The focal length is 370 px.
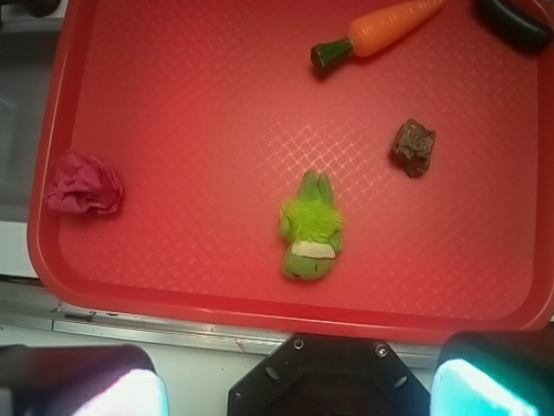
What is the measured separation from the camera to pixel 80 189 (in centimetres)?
26.1

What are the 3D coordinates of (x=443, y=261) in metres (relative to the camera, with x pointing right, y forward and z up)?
(0.128, 0.273, -0.041)

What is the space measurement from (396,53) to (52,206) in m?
0.291

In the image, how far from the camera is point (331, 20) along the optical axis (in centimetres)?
30.3

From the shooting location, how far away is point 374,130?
28.9 centimetres

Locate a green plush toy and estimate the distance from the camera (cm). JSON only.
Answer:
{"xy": [311, 228], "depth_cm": 26.4}

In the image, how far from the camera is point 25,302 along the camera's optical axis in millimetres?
287

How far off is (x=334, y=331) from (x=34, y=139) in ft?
0.986

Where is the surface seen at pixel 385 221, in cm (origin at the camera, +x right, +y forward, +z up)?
(8.3, 27.9, -1.0)

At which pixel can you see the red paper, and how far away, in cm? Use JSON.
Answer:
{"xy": [83, 183], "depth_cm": 26.3}

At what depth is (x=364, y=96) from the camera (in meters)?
0.293

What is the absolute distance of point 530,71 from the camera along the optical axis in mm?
289

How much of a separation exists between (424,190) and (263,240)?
0.131 metres

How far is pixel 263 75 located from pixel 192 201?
11.7cm

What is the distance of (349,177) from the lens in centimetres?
28.5

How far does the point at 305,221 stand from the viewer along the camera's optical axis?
0.869 feet

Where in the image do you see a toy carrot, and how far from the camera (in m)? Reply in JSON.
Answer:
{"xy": [383, 27], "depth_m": 0.282}
